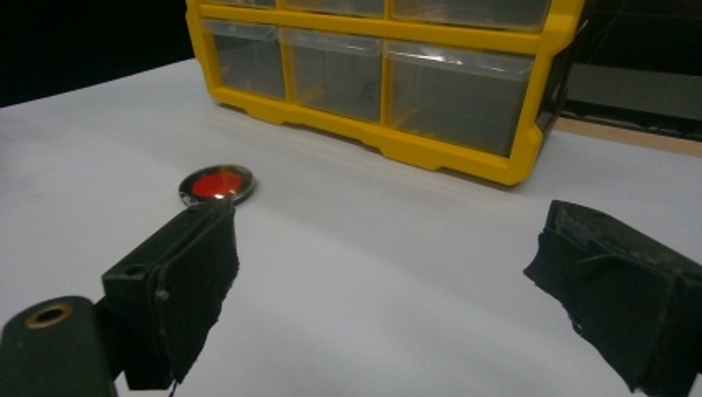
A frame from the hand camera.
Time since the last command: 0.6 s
Camera-to-spot at pixel (204, 353) range in cm? Just the number.
Answer: 18.3
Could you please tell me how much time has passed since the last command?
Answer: It has been 0.6 s since the last command.
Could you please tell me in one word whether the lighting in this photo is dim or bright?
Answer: Dim
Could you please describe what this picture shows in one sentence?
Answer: Two dark gripper fingers reach over a white surface holding a small round object with a red centre and a shiny rim, with a yellow-framed unit of clear drawers behind it.
I need the actual distance from the red disc at pixel (217, 184) to the spot at pixel (204, 353), not the on-screen one. I need it in cm. Just the number.
Answer: 15.4
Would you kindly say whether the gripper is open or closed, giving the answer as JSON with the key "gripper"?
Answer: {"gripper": "open"}
